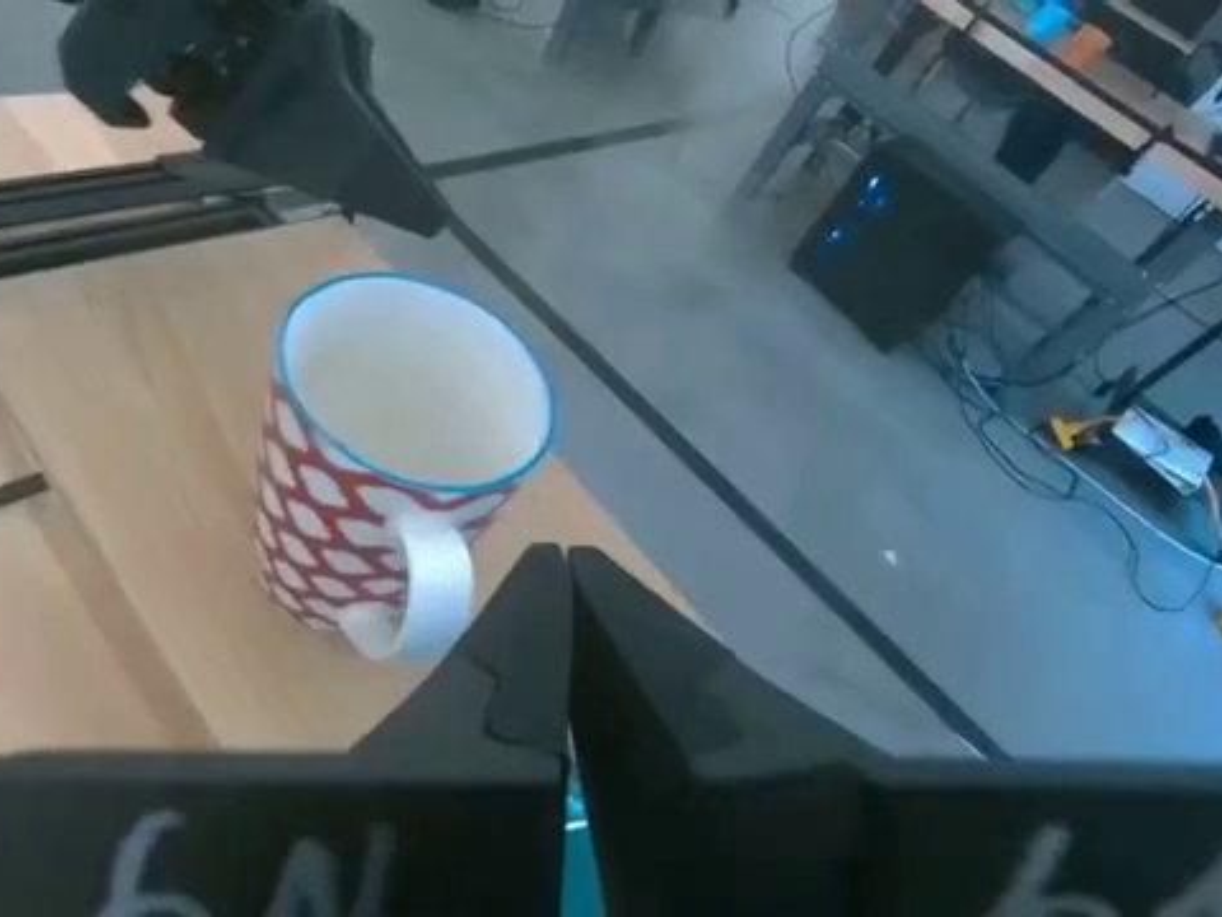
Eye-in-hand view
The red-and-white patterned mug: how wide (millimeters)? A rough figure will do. 68 millimeters
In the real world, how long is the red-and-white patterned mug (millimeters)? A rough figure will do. 120 millimeters
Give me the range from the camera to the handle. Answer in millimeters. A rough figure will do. 217 millimeters
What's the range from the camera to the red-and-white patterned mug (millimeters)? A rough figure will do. 255 millimeters
